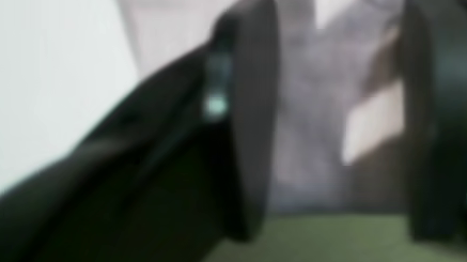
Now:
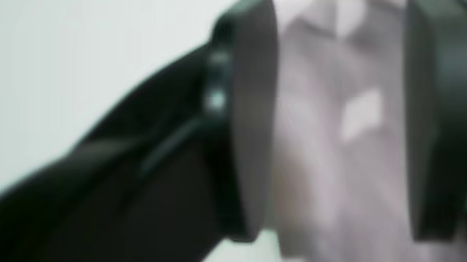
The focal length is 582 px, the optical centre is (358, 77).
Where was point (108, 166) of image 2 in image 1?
on the gripper
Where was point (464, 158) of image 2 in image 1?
on the gripper
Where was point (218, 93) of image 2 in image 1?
on the gripper
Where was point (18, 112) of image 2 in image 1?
out of view
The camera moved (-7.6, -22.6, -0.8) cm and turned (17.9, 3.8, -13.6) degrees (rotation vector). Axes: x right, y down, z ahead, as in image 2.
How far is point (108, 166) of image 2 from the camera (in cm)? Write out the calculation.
Match in image 1: it moves with the camera, so can't triangulate
Estimated depth: about 7.3 cm
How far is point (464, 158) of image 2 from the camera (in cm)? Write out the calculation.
Match in image 1: it moves with the camera, so can't triangulate
Estimated depth: about 8.8 cm
